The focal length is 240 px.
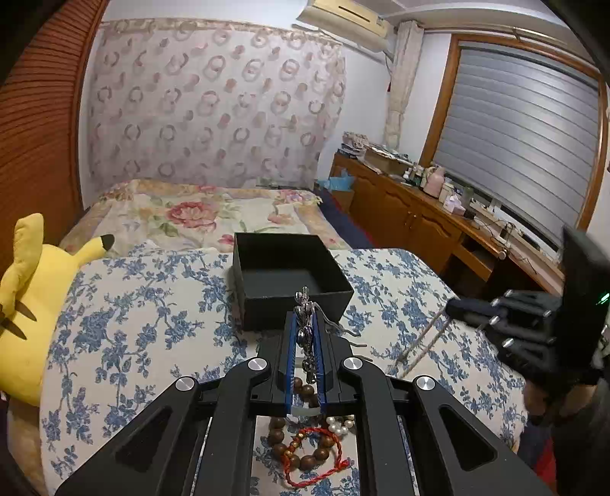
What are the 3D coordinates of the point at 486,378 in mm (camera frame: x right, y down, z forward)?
(286, 187, 250)

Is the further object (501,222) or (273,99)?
(273,99)

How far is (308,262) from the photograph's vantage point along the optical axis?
37.5cm

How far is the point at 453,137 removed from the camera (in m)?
1.500

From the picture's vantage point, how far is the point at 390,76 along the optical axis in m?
1.820

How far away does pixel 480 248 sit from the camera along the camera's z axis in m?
1.156

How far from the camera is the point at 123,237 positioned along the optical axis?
699 mm

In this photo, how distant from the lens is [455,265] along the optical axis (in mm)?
1294

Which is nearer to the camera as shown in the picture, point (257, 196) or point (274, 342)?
point (274, 342)

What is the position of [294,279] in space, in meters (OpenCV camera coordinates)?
(-0.016, 0.030, 0.352)

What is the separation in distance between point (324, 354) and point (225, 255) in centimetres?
30.9

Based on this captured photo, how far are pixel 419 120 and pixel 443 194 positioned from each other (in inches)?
32.90

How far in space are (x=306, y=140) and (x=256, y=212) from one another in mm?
1214

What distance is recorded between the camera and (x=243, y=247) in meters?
0.326

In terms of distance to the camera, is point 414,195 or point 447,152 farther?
point 447,152

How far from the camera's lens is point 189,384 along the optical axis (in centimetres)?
6.5

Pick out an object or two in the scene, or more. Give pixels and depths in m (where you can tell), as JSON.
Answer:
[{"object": "pearl strand", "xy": [339, 427]}, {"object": "flowered bed", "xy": [190, 213], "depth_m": 1.021}, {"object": "blue-flowered cloth", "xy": [145, 327], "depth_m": 0.215}, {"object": "wooden cabinet", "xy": [419, 213], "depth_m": 1.433}, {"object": "yellow plush toy", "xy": [27, 305]}, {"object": "silver hair comb", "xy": [305, 327]}]

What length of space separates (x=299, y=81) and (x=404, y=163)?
1157mm
